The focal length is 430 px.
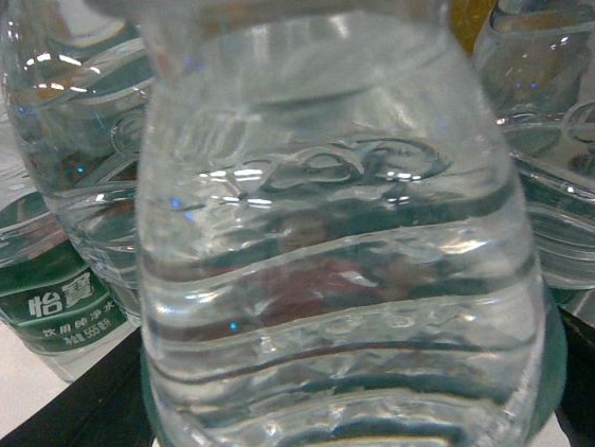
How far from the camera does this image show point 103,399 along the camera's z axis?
2.79 inches

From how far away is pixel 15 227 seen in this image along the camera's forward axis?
14.2 centimetres

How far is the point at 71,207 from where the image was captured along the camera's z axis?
0.126m

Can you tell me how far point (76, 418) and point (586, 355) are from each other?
0.294 feet

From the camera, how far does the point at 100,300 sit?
17.7cm

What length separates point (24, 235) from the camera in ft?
0.475

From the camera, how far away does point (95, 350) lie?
0.622 feet

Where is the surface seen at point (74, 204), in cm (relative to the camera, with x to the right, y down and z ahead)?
(-6.5, -0.5, 12.5)

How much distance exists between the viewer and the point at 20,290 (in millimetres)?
158

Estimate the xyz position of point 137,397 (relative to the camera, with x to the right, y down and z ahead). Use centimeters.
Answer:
(-3.0, 3.3, 8.1)

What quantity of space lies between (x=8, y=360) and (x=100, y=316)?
143 mm

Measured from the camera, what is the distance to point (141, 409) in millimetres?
83

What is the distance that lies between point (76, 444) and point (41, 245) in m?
0.105

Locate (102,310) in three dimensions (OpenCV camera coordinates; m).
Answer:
(-0.082, 0.037, 0.180)

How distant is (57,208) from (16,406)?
0.608ft

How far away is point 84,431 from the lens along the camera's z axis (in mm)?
65
